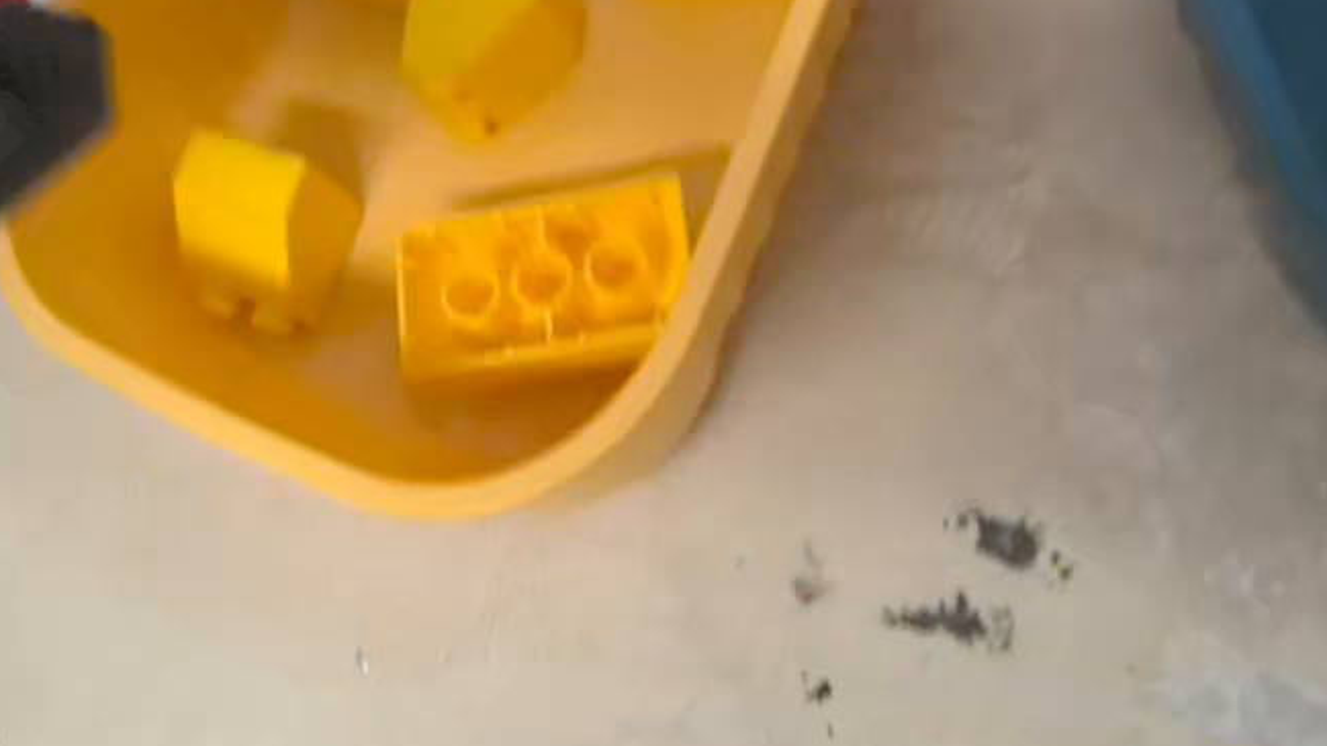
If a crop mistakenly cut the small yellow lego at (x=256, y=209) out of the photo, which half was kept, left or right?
Right.
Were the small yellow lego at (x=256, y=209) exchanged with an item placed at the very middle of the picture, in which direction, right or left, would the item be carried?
Left.
